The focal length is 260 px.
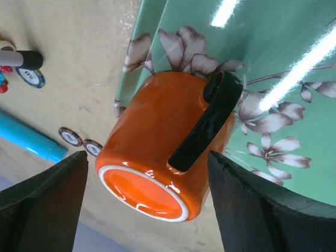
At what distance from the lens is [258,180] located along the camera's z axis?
101 mm

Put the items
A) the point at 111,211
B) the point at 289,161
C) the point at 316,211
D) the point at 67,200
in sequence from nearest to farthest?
the point at 316,211 → the point at 67,200 → the point at 289,161 → the point at 111,211

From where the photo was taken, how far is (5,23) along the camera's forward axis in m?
0.243

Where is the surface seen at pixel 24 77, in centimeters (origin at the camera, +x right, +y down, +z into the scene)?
(-16.9, -5.7, 29.7)

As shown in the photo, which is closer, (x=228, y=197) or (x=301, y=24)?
(x=228, y=197)

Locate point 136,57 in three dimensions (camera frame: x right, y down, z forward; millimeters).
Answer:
(-24, -51, 193)

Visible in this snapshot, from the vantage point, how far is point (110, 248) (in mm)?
849

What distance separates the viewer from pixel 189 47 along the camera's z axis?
0.597ft

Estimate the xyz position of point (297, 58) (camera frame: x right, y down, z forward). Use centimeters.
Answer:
(7.6, -4.0, 16.0)

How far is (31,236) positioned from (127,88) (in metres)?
0.162

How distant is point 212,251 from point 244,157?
0.326 m

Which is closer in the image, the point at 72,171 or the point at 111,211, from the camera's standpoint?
the point at 72,171

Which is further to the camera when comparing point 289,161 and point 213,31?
point 289,161

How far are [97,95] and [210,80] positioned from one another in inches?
5.36

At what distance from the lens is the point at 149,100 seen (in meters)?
0.188

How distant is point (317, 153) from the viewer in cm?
21.0

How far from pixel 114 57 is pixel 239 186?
0.164 meters

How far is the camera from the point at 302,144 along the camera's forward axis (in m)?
0.209

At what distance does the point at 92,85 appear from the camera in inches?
10.34

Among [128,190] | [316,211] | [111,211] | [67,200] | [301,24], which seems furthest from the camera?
[111,211]

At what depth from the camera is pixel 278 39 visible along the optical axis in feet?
0.510

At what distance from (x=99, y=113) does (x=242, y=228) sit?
232mm

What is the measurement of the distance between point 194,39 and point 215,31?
0.053 feet
